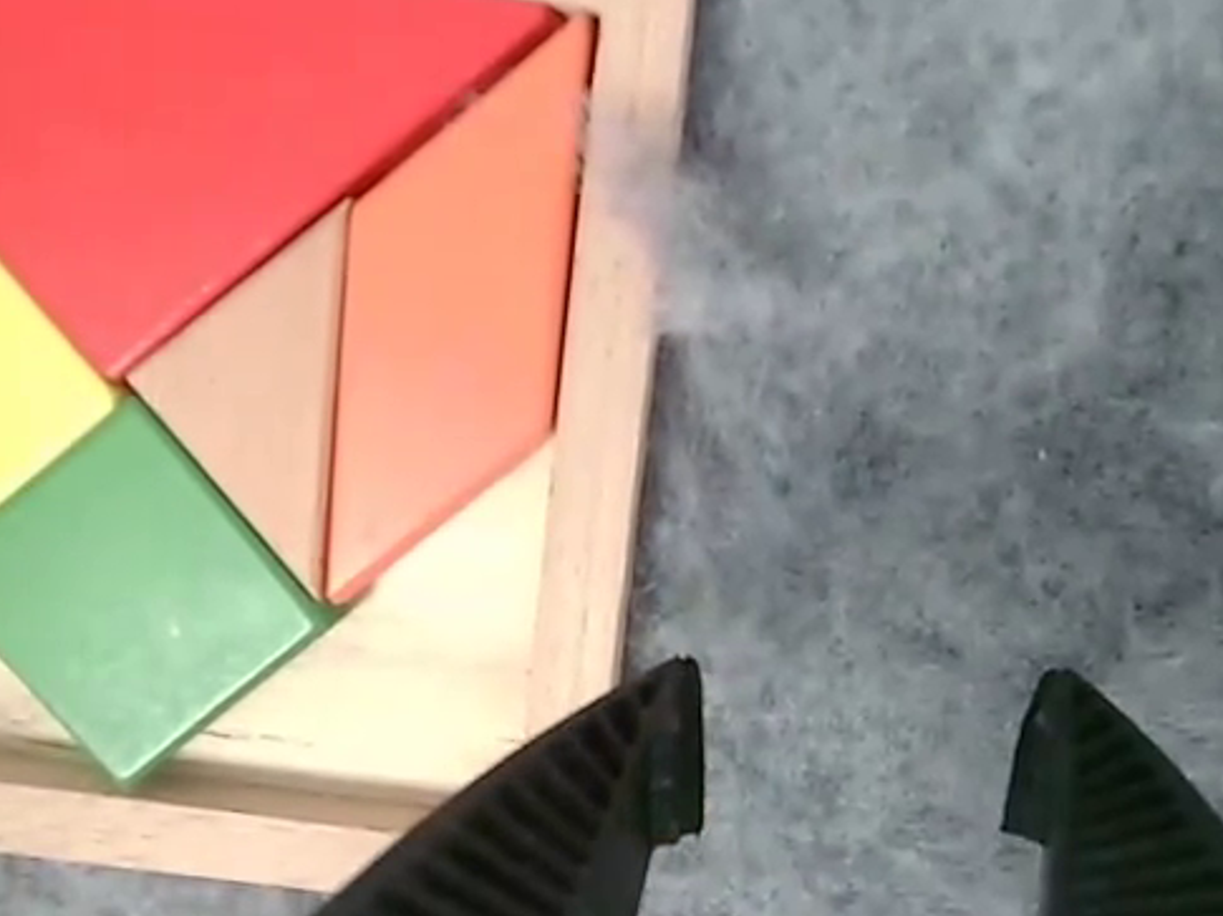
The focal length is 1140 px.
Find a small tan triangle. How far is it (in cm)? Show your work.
Position in the image: (250, 405)
Edge pixels: (129, 381), (333, 396)
Span in pixels = sqrt((333 - 129)^2 + (396 - 381)^2) = 205 px
Physical span ≈ 2.6 cm
Distance = focal length * physical span / span in pixels = 1140 * 2.6 / 205 = 14.5 cm
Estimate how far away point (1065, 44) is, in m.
0.14
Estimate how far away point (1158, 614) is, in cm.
15.4
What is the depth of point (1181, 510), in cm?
15.2
